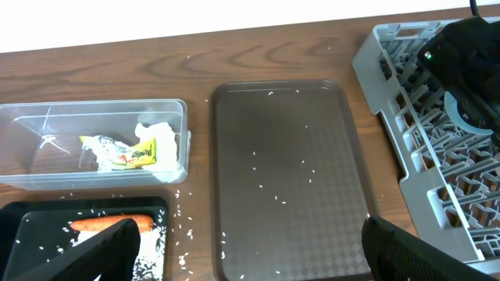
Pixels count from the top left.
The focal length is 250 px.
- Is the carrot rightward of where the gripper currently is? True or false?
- false
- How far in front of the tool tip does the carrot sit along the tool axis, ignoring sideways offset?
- It's 24.3 cm.
